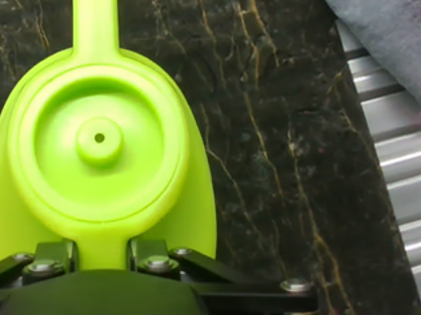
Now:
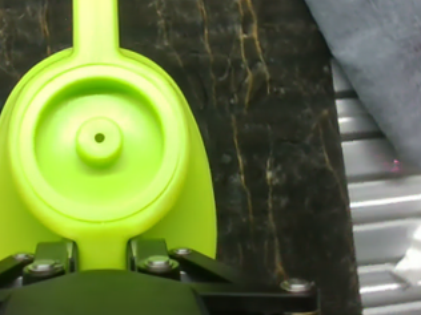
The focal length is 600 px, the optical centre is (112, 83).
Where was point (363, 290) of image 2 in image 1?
[408, 247]
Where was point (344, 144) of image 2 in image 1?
[364, 103]
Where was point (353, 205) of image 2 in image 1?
[384, 163]
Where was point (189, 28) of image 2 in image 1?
[187, 14]
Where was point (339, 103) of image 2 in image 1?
[351, 63]
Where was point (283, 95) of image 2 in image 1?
[292, 64]
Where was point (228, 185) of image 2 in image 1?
[251, 163]
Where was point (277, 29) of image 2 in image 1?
[276, 0]
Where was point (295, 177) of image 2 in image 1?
[319, 145]
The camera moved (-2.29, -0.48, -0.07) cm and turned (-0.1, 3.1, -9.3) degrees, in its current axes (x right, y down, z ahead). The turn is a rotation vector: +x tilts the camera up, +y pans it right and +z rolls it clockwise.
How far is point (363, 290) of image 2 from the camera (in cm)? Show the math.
Match in image 1: (408, 247)
Lens distortion: small
With the camera's turn undone = (408, 247) rotated by (0.1, -3.1, 9.3) degrees = (339, 284)
Disparity in x = 339 - 363 = -24 px
Pixels from centre = 339 - 112 = 227 px
Depth = (focal length * move right - pixels from centre * move ahead) / disparity = (600 * (-2.29) - 227 * (-0.07)) / (-24) = (-1374 - (-15.89)) / (-24) = -1358.11 / (-24) = 56.6 cm
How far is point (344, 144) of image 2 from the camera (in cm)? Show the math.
Match in image 1: (364, 103)
Lens distortion: small
With the camera's turn undone = (364, 103) rotated by (0.1, -3.1, 9.3) degrees = (320, 139)
Disparity in x = 320 - 344 = -24 px
Pixels from centre = 320 - 112 = 208 px
Depth = (focal length * move right - pixels from centre * move ahead) / disparity = (600 * (-2.29) - 208 * (-0.07)) / (-24) = (-1374 - (-14.56)) / (-24) = -1359.44 / (-24) = 56.6 cm
